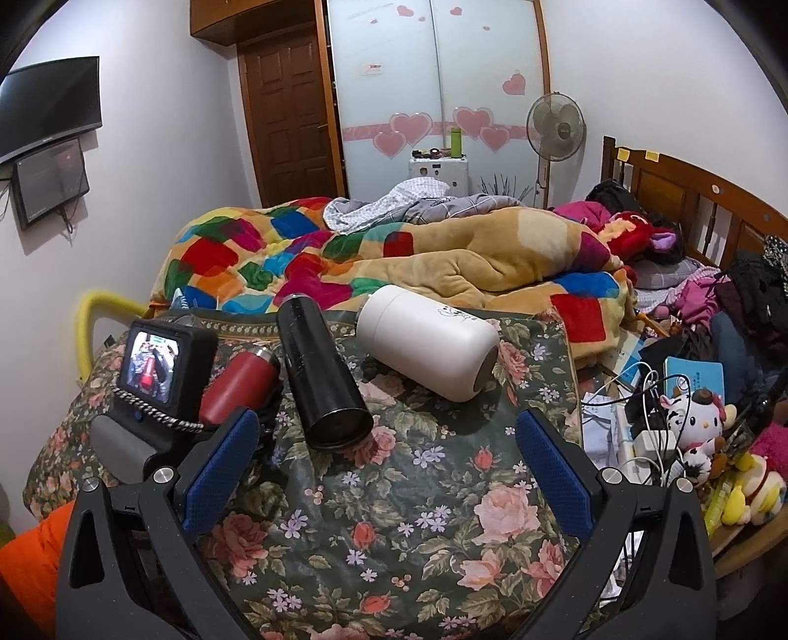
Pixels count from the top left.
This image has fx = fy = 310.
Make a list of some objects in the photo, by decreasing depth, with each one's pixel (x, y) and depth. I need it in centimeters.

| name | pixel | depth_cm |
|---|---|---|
| green bottle | [455, 132] | 148.8 |
| colorful patchwork blanket | [521, 260] | 58.8 |
| blue book | [620, 360] | 53.9 |
| red bottle | [250, 379] | 27.9 |
| white bottle | [451, 352] | 25.5 |
| black tumbler | [333, 412] | 23.3 |
| black device with screen | [167, 367] | 15.1 |

